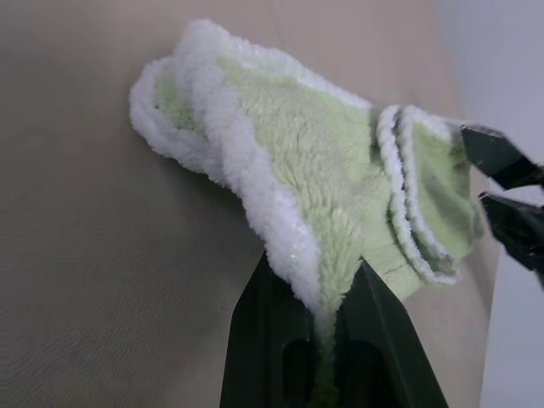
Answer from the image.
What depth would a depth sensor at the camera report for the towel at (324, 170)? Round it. 3 inches.
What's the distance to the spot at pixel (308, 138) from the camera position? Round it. 3 inches.
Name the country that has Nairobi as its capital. Kenya
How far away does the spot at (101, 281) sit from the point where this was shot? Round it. 4 inches.
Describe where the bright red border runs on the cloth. The cloth's border is white, not red, and it runs along the edges.
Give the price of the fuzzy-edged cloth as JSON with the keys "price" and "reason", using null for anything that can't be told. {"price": null, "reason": "The photo doesn't show what the cloth cost."}
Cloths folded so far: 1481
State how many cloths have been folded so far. So far, 1481 cloths have been folded.
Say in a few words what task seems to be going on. Folding or moving a cloth
